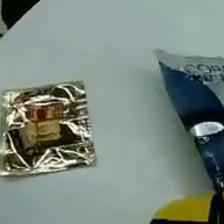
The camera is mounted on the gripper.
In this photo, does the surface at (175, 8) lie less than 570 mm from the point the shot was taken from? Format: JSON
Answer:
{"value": true}
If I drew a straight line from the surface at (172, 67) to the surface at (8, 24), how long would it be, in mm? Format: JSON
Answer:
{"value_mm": 891}
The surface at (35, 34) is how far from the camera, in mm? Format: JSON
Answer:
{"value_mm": 202}
